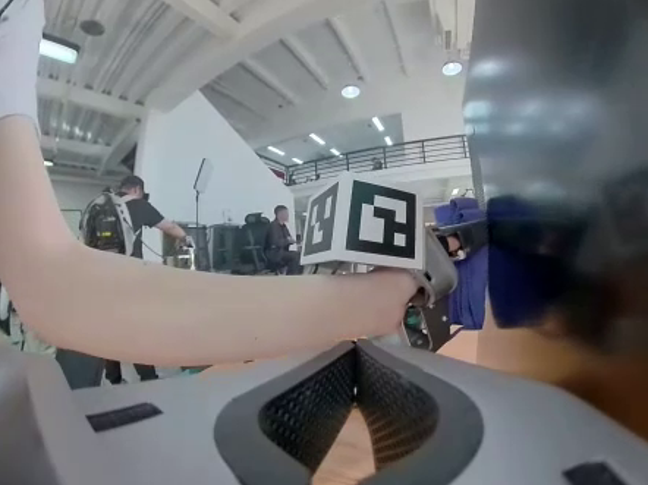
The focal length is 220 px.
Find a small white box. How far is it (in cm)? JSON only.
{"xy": [364, 219], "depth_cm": 15.6}
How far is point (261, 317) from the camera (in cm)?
13.4
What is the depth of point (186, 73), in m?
1.663
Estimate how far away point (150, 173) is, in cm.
207.5
